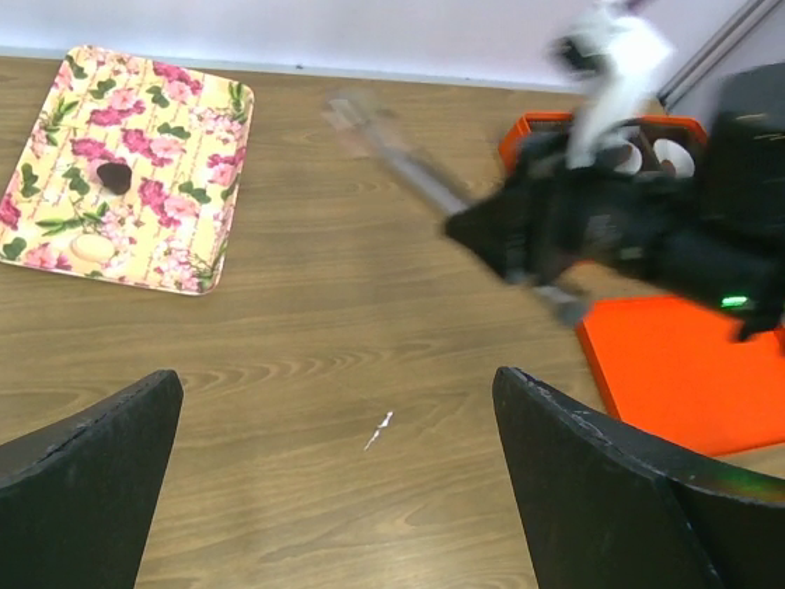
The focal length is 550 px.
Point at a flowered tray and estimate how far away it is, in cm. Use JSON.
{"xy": [166, 122], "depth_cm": 61.2}
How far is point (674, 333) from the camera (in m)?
0.677
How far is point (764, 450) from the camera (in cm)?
63.6
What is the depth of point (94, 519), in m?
0.099
